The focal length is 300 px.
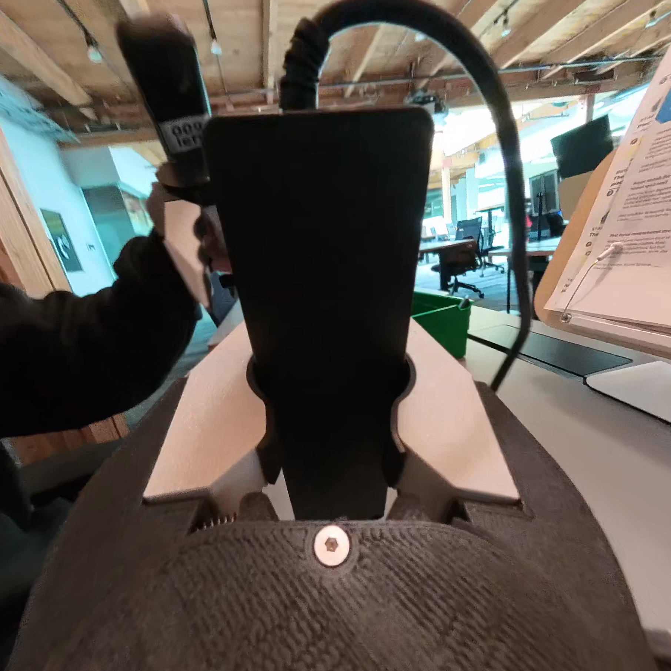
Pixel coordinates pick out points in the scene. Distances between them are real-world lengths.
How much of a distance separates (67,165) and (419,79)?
5251mm

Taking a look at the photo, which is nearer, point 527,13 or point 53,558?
point 53,558

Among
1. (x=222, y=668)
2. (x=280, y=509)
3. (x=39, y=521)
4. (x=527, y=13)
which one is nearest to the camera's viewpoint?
(x=222, y=668)

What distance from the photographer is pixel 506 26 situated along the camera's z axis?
3.981 metres

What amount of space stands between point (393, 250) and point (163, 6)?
15.157ft

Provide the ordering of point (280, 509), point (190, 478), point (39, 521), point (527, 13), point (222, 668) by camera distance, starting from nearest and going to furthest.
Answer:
point (222, 668), point (190, 478), point (280, 509), point (39, 521), point (527, 13)

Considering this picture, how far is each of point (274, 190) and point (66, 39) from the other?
16.892ft

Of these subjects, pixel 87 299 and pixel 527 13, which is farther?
pixel 527 13

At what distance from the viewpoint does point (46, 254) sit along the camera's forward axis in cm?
74.9

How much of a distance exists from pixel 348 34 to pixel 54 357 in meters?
5.278

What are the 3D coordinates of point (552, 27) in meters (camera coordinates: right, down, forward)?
(2.849, -4.045, 3.992)

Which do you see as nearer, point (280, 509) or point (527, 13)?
point (280, 509)

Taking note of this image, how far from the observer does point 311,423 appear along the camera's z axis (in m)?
0.100

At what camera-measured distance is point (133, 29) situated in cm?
17.6

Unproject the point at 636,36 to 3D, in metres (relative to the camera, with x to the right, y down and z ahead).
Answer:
(4.852, -4.821, 4.915)

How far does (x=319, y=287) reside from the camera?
0.077 m

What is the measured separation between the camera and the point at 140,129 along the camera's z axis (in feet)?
14.250

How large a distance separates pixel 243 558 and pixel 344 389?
5.3cm

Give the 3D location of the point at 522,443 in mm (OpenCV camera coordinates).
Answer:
(45, 26, 72)

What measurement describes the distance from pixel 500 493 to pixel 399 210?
0.210ft

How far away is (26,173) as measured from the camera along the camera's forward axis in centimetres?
344.1

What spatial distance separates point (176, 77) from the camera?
20.3cm

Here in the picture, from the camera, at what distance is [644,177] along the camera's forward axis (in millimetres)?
329
